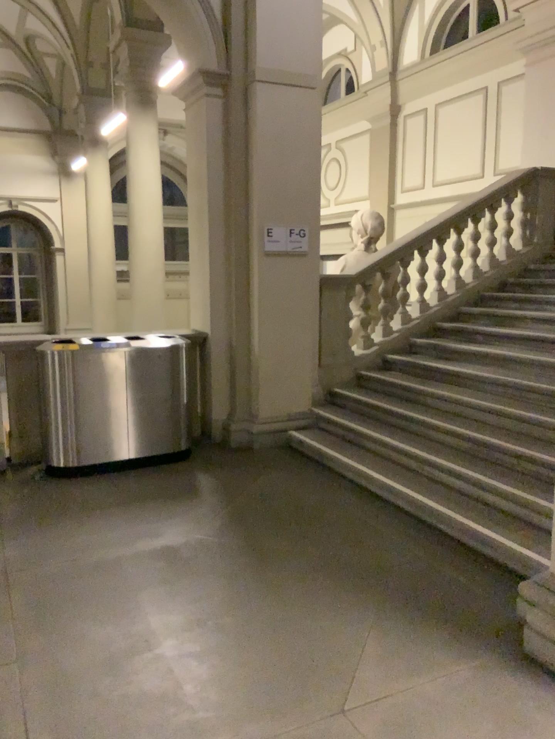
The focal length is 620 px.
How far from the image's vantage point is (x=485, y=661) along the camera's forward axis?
2453 millimetres

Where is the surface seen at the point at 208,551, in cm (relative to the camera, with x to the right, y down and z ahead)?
(-38, 105, 342)

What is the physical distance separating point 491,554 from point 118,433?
114 inches

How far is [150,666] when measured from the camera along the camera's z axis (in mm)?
2426

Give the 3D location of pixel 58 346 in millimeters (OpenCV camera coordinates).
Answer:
(-1621, -111, 4586)

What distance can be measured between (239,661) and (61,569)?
4.08 feet

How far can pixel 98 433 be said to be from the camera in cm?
475

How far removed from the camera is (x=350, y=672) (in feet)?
7.83

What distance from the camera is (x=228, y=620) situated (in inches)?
108

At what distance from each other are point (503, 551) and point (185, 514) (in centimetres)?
192

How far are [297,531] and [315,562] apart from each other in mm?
419

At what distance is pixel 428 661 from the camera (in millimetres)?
2457

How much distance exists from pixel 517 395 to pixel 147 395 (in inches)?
113

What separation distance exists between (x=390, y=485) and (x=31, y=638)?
2359 mm

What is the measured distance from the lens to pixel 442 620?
2.74 m

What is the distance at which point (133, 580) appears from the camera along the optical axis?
309cm

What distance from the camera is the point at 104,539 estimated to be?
3.56 m

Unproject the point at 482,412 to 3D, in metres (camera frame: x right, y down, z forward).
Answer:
(1.55, 0.39, 4.64)
